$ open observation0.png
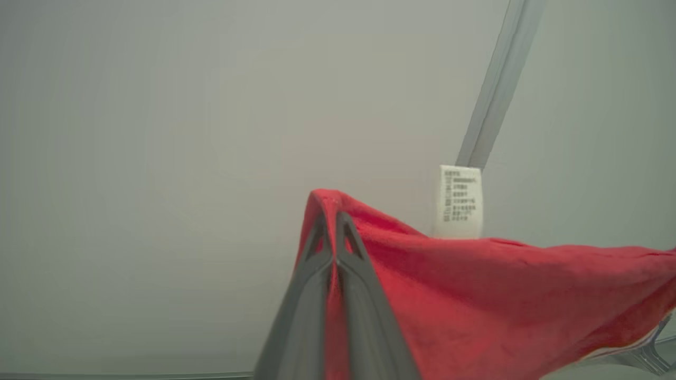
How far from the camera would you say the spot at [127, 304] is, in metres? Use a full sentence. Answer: The range from the camera to the spot at [127, 304] is 0.463 metres.
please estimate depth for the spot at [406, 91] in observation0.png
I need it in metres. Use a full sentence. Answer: The spot at [406, 91] in observation0.png appears at a camera distance of 0.392 metres.
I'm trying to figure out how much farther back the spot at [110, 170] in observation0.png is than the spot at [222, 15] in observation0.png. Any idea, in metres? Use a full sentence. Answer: Relative to the spot at [222, 15] in observation0.png, the spot at [110, 170] in observation0.png is further back by 0.057 metres.
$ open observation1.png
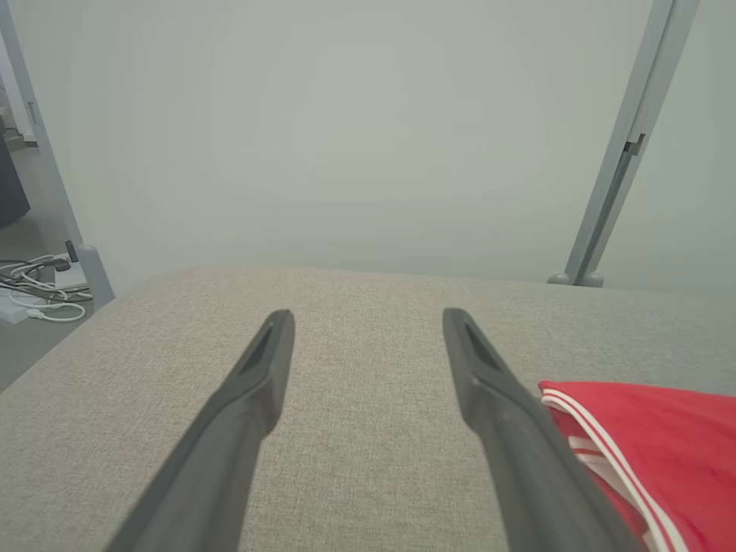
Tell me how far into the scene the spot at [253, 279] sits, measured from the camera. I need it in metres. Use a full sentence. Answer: The range from the camera to the spot at [253, 279] is 0.424 metres.
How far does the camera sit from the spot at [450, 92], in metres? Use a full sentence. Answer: The z-distance from the camera to the spot at [450, 92] is 0.595 metres.
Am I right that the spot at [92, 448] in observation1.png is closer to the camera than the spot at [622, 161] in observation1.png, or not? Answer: Yes
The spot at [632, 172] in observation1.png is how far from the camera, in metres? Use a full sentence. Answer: The spot at [632, 172] in observation1.png has a depth from the camera of 0.638 metres.
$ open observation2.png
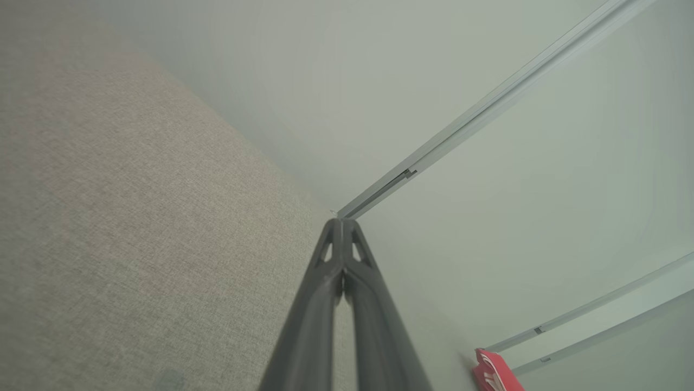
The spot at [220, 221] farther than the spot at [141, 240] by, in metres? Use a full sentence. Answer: Compared with the spot at [141, 240], the spot at [220, 221] is farther from the lens by 0.065 metres.
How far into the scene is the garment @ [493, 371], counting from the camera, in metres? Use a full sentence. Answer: The garment @ [493, 371] has a depth from the camera of 0.481 metres.
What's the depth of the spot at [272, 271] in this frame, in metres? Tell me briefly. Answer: The spot at [272, 271] sits 0.253 metres from the camera.
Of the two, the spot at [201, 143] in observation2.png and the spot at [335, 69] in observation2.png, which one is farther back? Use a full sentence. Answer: Of the two, the spot at [201, 143] in observation2.png and the spot at [335, 69] in observation2.png, the farther is the spot at [335, 69] in observation2.png.
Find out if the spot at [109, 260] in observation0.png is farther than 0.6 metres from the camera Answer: No
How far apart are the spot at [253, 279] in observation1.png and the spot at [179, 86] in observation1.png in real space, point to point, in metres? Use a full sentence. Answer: The distance from the spot at [253, 279] in observation1.png to the spot at [179, 86] in observation1.png is 0.404 metres.
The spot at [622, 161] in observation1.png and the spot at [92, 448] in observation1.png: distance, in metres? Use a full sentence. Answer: The 3D distance between the spot at [622, 161] in observation1.png and the spot at [92, 448] in observation1.png comes to 0.799 metres.
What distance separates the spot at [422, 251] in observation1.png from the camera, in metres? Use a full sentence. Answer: The distance between the lens and the spot at [422, 251] in observation1.png is 0.721 metres.
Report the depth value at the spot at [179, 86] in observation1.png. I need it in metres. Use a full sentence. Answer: Looking through the camera, the spot at [179, 86] in observation1.png is about 0.613 metres away.
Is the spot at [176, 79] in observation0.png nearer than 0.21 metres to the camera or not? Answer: No
